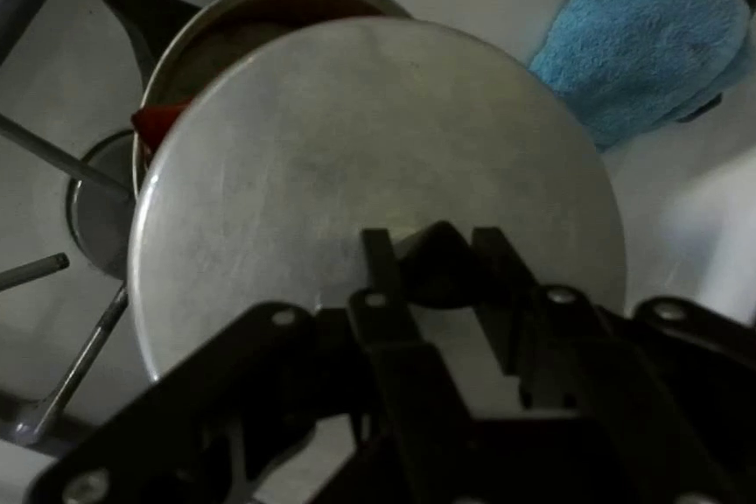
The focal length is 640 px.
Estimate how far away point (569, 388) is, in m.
0.099
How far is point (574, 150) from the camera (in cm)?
19.4
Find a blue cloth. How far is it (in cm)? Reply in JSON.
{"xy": [644, 52], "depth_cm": 42.5}
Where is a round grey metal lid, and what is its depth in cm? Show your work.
Location: (375, 126)
Opposite edges: (136, 213), (594, 148)
Size in the image = √((594 - 136)² + (213 - 148)²) = 463 px
True size ≈ 13.6 cm
Distance = focal length × true size / size in the image = 640 × 13.6 / 463 = 18.8 cm
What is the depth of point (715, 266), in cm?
54.8
